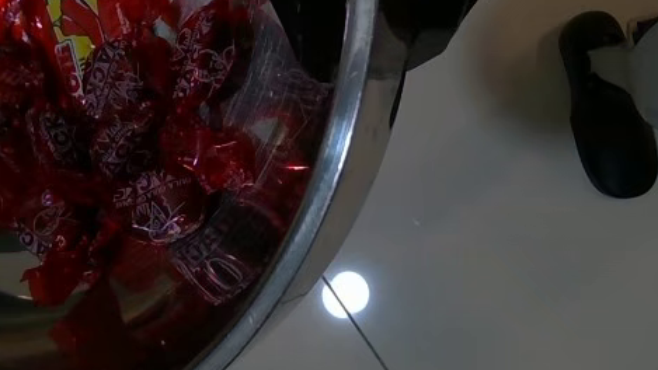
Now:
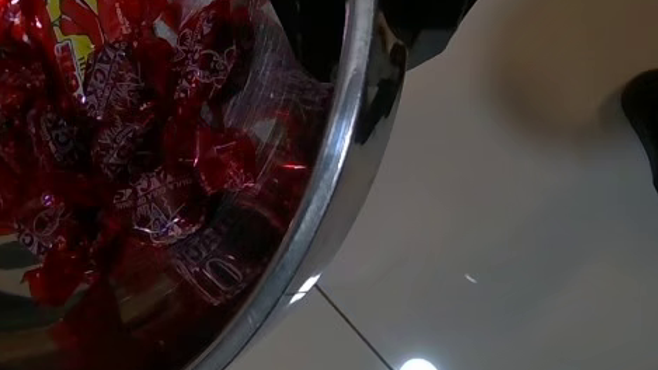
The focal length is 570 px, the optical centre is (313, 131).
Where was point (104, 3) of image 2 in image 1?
moved
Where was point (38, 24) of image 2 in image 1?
moved
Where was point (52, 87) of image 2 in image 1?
moved
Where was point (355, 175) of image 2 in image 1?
on the gripper
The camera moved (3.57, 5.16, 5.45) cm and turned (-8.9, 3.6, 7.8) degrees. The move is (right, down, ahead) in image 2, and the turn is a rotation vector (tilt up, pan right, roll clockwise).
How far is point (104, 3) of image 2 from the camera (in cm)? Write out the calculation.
Match in image 1: it moved, so can't triangulate
Estimated depth ≈ 14.2 cm
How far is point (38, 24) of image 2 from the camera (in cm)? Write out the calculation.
Match in image 1: it moved, so can't triangulate
Estimated depth ≈ 15.1 cm
